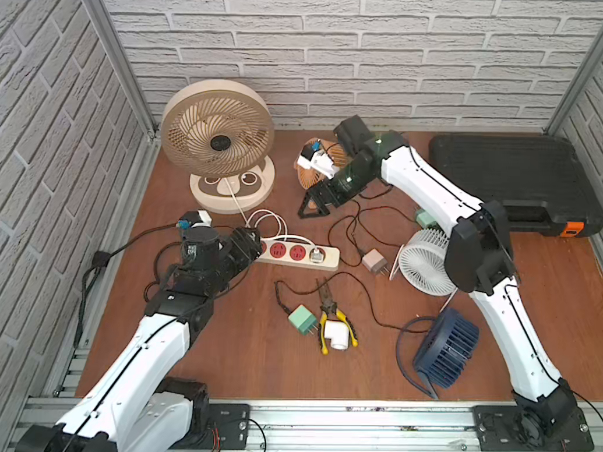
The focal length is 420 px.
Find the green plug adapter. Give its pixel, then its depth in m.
(301, 318), 0.858 m
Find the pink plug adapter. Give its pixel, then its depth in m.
(374, 261), 0.946 m
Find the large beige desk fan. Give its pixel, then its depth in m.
(220, 133), 0.871 m
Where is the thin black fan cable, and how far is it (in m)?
(288, 311), 0.878 m
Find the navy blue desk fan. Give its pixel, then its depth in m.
(445, 348), 0.720 m
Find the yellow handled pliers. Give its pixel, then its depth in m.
(328, 309), 0.885 m
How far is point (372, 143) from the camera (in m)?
0.76
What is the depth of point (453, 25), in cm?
101.2
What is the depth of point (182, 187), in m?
1.09
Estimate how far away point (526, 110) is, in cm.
122.3
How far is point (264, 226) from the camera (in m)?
1.02
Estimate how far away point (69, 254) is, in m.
0.89
